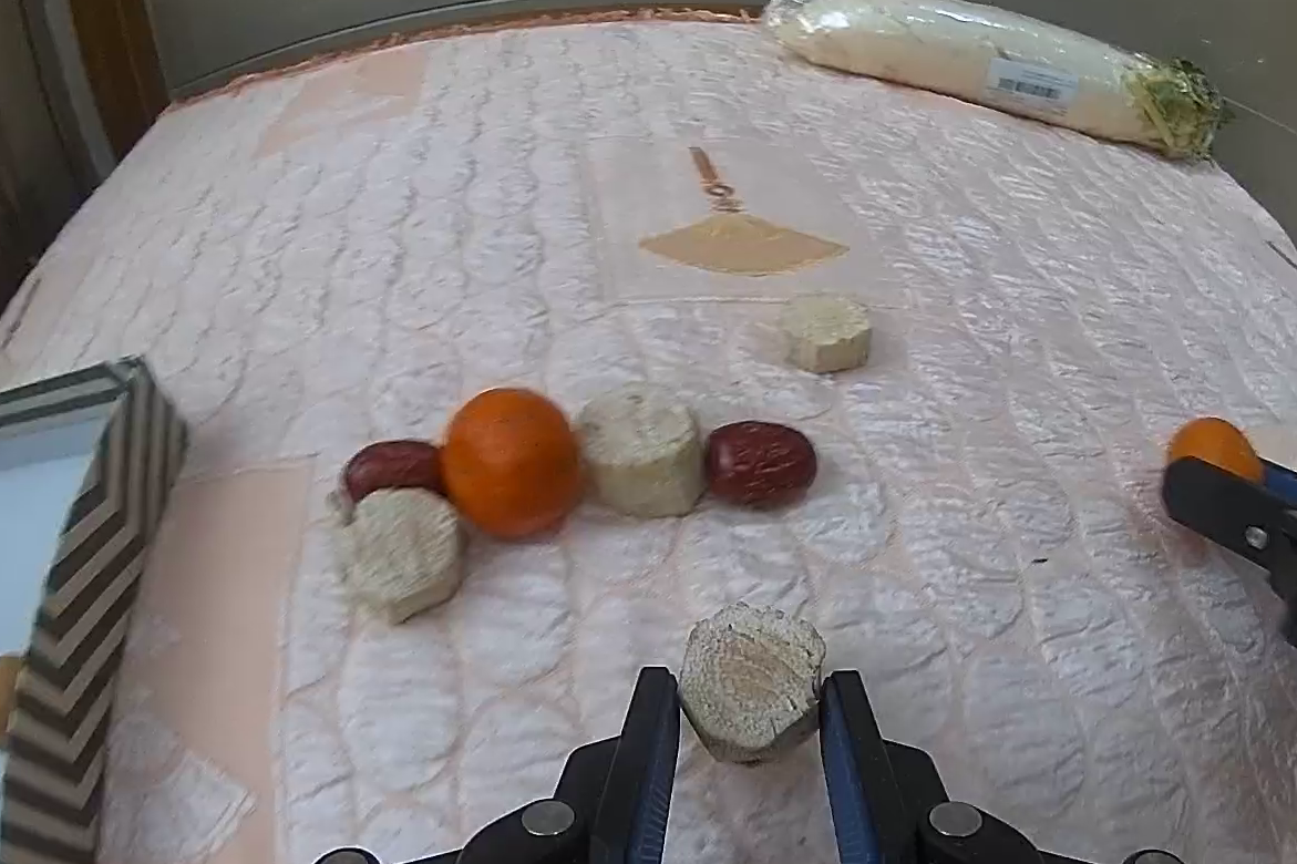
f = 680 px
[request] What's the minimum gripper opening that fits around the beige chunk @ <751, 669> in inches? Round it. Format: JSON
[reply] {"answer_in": 1}
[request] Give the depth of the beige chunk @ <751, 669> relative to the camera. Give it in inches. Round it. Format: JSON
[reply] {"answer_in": 4}
